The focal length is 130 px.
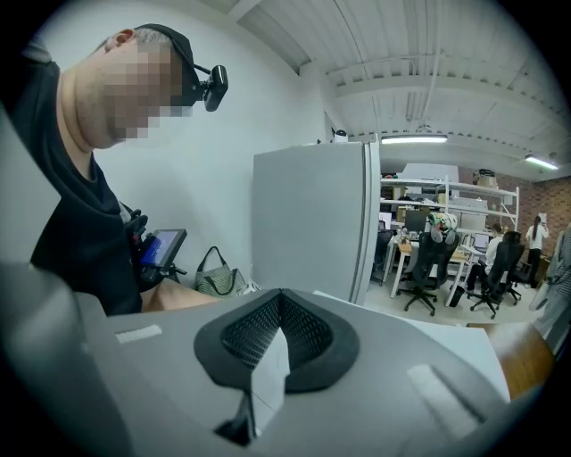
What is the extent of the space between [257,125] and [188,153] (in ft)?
1.584

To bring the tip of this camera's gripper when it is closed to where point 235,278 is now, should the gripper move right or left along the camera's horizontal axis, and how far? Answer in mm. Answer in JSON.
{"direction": "left", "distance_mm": 221}

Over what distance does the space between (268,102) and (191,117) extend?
0.595m

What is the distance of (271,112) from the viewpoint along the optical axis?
81.9cm

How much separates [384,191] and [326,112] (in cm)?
246.8

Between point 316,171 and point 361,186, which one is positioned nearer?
point 361,186

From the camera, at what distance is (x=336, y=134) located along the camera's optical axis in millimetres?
606

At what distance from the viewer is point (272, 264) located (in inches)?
24.55

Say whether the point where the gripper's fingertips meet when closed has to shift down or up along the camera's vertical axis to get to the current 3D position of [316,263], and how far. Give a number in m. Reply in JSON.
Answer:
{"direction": "down", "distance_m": 0.115}

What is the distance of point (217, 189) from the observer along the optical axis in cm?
61.1

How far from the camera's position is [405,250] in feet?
4.510

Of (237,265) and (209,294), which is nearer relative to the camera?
(209,294)

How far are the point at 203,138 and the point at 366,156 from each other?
2.280ft

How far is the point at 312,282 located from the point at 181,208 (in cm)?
64.7

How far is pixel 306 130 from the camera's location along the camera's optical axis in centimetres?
105.7

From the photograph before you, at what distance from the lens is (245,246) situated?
2.538ft

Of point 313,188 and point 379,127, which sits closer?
point 313,188

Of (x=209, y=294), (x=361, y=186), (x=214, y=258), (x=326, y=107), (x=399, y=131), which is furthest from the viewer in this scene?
(x=399, y=131)

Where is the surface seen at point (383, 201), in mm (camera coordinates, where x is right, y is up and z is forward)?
(1872, 416, 2256)

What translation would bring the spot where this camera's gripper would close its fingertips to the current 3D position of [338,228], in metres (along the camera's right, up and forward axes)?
(0.201, 0.031, 0.372)

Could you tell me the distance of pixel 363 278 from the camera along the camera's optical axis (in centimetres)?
44.4

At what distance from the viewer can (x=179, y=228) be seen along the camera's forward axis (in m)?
0.487

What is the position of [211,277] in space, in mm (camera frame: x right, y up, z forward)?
(-315, -229, 504)

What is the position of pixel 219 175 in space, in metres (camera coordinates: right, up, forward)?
(-0.328, 0.236, 0.613)

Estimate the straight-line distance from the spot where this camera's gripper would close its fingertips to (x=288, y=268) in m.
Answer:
0.508

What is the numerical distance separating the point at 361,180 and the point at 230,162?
624 mm

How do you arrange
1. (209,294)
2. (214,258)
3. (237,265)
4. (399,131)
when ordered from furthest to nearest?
(399,131), (237,265), (214,258), (209,294)
